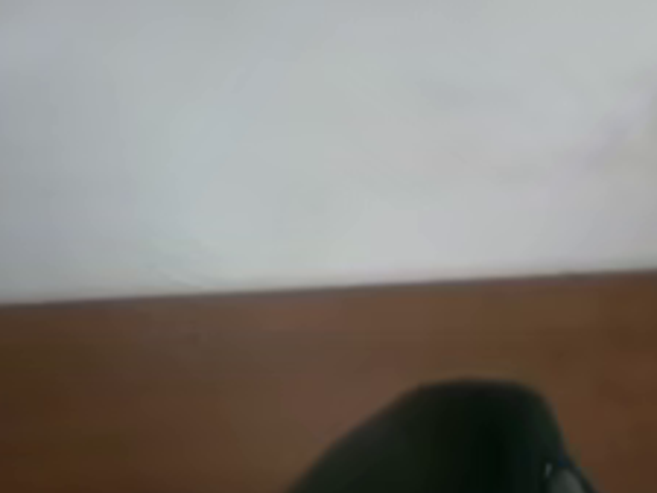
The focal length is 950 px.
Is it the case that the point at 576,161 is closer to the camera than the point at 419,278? Yes
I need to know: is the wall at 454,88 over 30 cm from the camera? Yes
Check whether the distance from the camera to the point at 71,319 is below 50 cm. No
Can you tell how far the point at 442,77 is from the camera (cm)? 54.3 cm
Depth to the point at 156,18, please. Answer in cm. 50.5 cm
